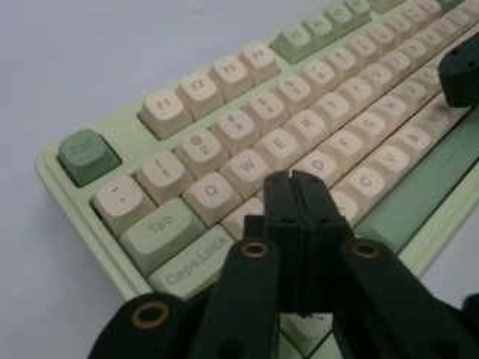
The image puts the green Esc key at (89, 159) at a depth of 12.6 cm.
To grasp the green Esc key at (89, 159), the gripper must open about 1.8 cm.
